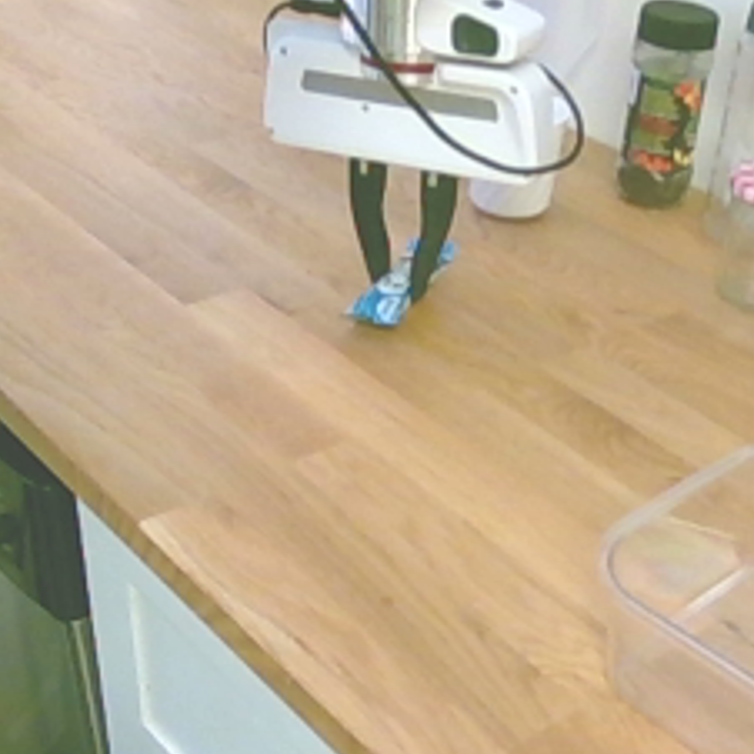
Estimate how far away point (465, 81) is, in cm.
82.5
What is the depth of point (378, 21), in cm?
80.2
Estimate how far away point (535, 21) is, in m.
0.822
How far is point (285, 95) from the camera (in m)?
0.876
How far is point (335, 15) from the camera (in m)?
0.850
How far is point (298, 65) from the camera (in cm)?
86.2
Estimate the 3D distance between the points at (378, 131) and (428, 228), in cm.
7.2
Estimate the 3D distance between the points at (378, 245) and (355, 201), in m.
0.035
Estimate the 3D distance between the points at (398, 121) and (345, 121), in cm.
3.9
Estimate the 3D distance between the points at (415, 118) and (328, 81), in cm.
6.6
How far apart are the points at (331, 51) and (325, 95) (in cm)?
2.9
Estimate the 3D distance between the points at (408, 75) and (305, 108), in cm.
8.7
